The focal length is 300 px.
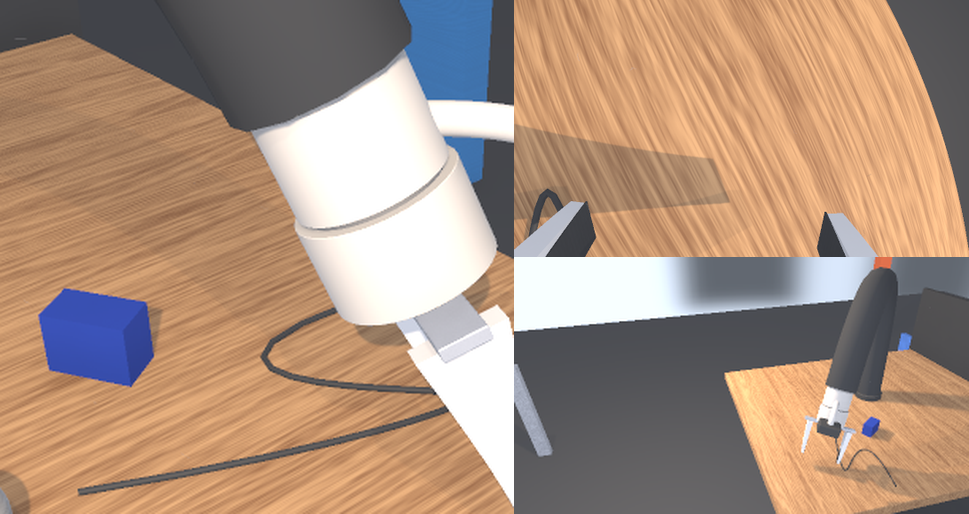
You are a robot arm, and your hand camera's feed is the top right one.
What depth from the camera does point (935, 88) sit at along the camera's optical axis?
4.087 feet

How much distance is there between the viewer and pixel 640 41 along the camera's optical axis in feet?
0.406

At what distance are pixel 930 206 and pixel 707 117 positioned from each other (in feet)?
0.461

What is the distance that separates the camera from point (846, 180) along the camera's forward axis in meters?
0.142

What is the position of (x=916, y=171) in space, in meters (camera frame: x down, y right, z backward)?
(0.024, 0.100, -0.152)

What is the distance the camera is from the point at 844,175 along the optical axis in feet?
0.464

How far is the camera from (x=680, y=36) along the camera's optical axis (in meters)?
0.127

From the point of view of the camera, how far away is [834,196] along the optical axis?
14.0 centimetres

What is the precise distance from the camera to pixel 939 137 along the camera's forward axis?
157 millimetres

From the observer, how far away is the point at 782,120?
5.34 inches

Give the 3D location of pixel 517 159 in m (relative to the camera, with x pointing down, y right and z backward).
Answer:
(0.013, -0.099, -0.109)

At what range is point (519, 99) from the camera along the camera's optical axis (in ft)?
0.362

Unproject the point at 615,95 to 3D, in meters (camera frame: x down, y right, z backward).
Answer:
(-0.014, -0.053, -0.121)

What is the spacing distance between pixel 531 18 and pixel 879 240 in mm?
208
